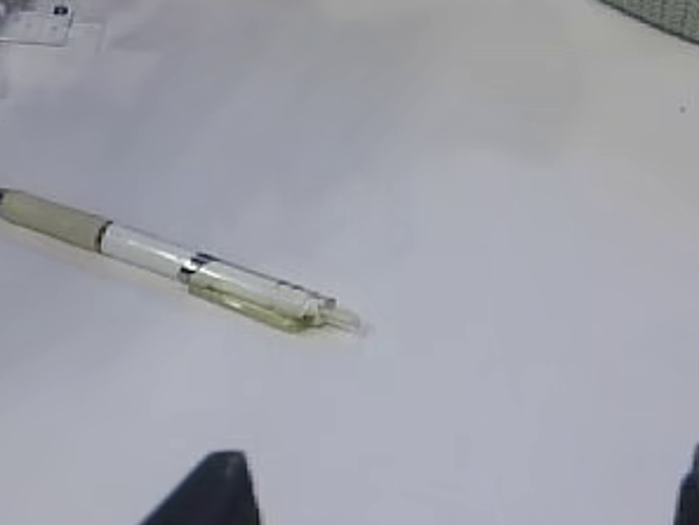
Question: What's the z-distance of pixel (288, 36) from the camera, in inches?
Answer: Maybe 19.3 inches.

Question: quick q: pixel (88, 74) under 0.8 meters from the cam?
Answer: Yes.

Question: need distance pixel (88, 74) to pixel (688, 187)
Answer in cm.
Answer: Around 24.2 centimeters, point to point.

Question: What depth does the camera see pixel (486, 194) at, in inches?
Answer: Around 17.3 inches.

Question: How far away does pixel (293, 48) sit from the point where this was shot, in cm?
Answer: It's roughly 48.5 centimeters from the lens.

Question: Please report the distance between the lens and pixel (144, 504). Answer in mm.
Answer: Around 365 millimeters.

